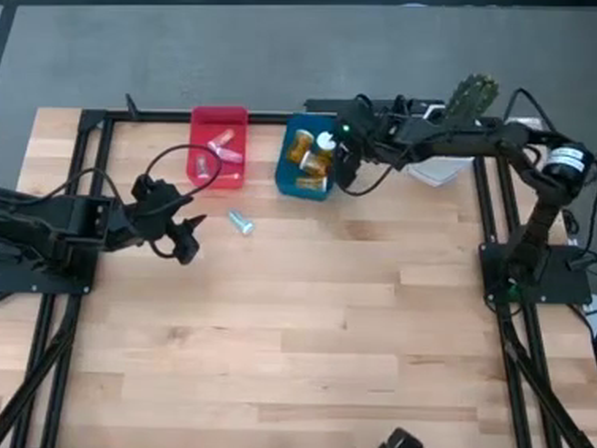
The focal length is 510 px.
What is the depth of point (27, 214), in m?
0.755
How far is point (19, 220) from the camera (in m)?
0.763
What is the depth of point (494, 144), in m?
0.737
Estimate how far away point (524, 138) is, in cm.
72.4
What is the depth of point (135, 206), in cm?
77.2
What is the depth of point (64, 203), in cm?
78.1
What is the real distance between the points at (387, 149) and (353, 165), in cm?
17.5
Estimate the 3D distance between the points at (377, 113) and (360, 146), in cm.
9.5
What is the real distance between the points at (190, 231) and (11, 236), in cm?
30.2
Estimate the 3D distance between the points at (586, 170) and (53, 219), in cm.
77.9
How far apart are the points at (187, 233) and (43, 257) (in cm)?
26.1
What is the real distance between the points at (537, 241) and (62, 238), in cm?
78.3
